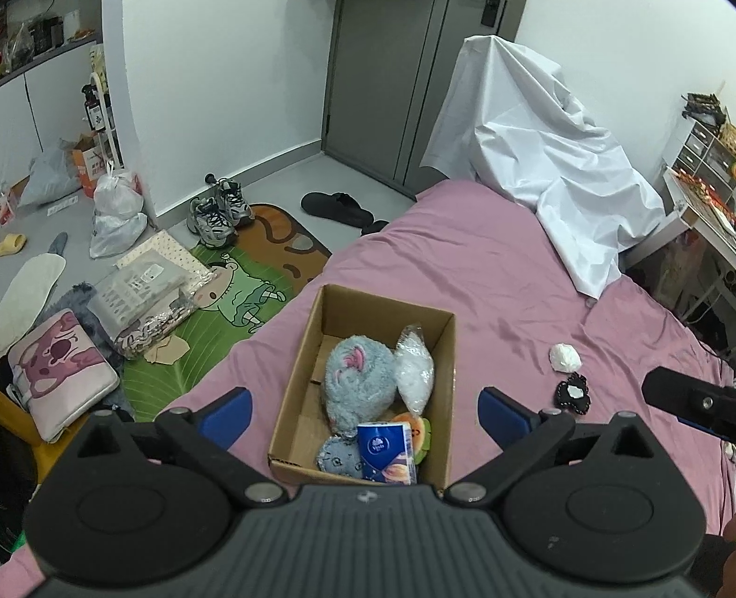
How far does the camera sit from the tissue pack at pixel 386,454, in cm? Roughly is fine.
~30 centimeters
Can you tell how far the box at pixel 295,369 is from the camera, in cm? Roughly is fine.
~31 centimeters
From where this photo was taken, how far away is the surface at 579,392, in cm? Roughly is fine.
~39 centimeters
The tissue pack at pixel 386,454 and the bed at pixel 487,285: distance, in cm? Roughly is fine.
~33 centimeters
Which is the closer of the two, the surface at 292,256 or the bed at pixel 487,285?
the bed at pixel 487,285
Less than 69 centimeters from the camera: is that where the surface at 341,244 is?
no
